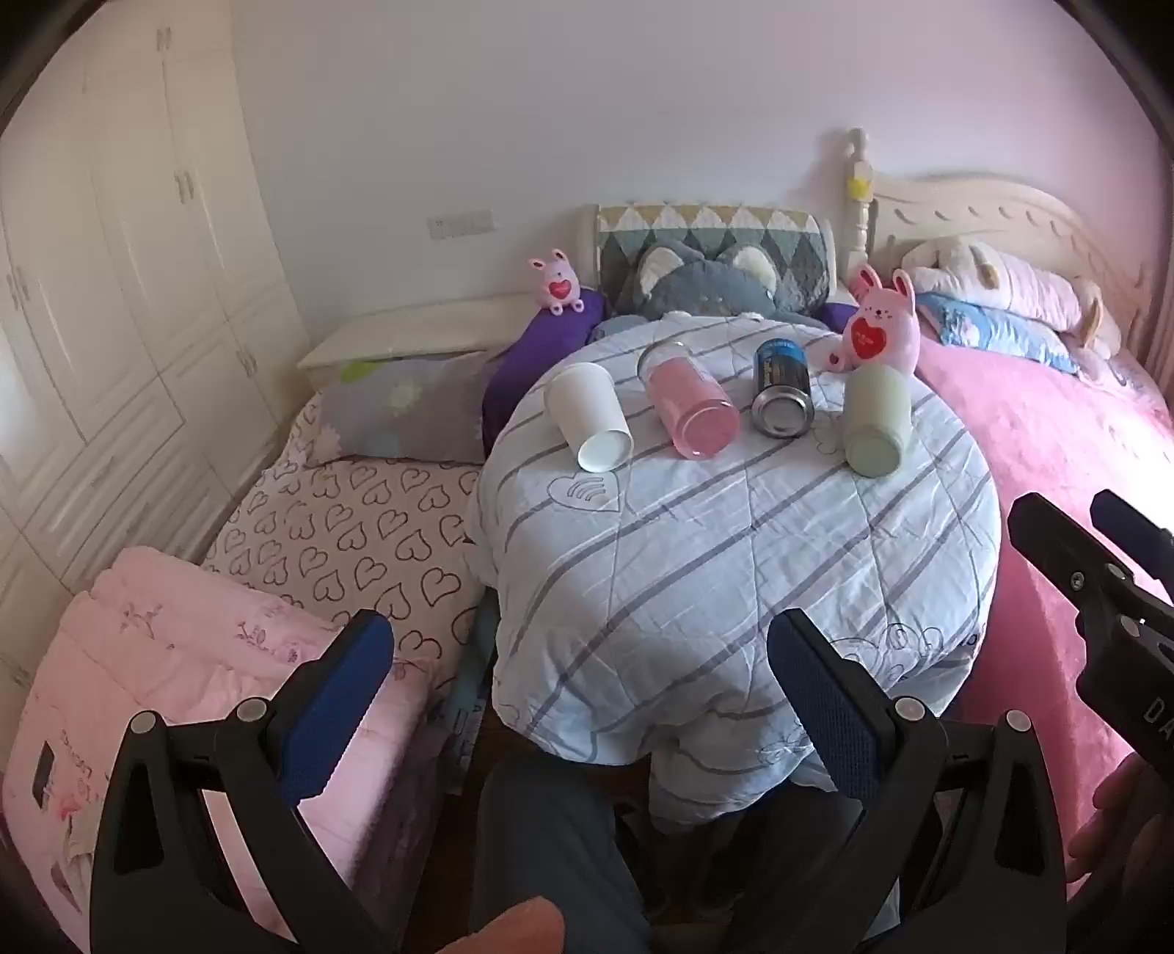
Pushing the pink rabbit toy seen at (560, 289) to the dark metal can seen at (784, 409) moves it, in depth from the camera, closer
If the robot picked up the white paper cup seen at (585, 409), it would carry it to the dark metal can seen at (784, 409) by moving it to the right in the frame.
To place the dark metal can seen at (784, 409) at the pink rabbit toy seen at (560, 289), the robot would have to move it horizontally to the left in the image.
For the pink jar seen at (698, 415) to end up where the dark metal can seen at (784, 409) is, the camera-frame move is 95 millimeters to the right, 13 millimeters up and 20 millimeters forward.
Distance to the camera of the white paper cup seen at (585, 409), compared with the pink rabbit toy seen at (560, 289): closer.
